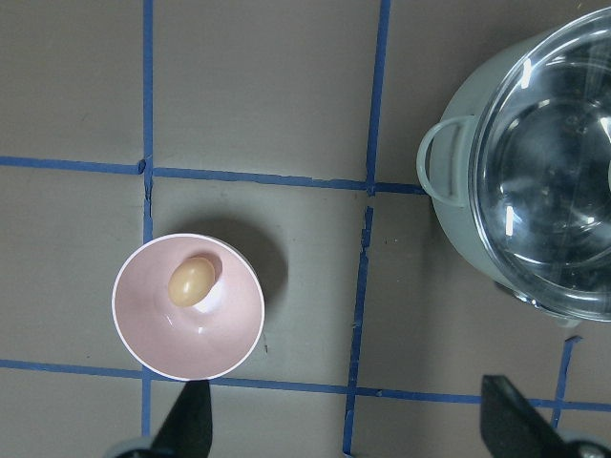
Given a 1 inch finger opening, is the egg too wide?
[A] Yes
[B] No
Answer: A
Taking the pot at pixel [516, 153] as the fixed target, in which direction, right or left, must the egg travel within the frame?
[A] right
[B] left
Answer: A
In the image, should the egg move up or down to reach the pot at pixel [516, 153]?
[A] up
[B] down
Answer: A
